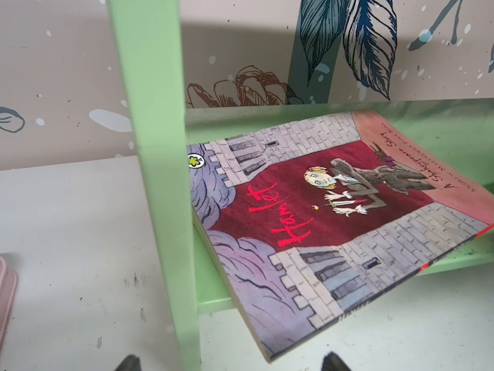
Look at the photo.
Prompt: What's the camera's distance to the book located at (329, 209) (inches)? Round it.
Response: I'd estimate 7 inches.

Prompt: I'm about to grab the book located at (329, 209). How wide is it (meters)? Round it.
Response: 0.13 meters wide.

